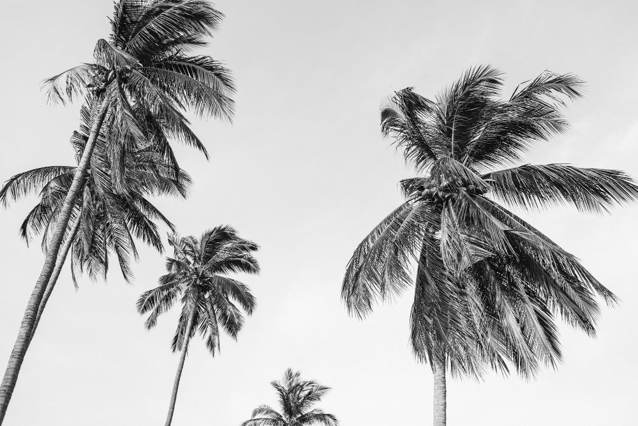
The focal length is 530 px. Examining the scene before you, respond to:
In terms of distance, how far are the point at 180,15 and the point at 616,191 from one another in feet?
35.8

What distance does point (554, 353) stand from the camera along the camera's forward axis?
440 inches

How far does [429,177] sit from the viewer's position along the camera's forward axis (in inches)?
498

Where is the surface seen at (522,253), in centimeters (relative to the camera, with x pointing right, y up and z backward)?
(448, -88, -1160)

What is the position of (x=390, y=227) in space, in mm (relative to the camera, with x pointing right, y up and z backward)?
(1680, -347, -12461)

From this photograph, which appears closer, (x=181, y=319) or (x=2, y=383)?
(x=2, y=383)

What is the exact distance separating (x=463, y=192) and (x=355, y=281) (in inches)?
128

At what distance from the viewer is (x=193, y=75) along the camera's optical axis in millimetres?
14055

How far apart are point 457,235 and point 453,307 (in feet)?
5.69

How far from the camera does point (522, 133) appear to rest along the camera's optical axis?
42.1 ft

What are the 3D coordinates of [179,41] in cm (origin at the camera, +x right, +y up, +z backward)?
(-369, 454, -1395)

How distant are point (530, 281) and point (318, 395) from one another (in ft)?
91.5

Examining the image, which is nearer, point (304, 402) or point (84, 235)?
point (84, 235)

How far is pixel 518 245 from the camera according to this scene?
37.7 ft

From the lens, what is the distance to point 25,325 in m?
10.8

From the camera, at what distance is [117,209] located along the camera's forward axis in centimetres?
1788

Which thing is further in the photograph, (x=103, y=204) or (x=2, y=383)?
(x=103, y=204)

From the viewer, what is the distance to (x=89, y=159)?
1288 centimetres

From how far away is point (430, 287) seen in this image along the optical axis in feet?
39.8

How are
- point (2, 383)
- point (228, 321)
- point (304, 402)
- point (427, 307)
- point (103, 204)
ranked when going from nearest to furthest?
1. point (2, 383)
2. point (427, 307)
3. point (103, 204)
4. point (228, 321)
5. point (304, 402)

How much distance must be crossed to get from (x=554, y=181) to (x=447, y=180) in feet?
7.52

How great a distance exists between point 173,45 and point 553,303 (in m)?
11.2

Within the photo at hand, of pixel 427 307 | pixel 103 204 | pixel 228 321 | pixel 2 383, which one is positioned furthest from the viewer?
pixel 228 321
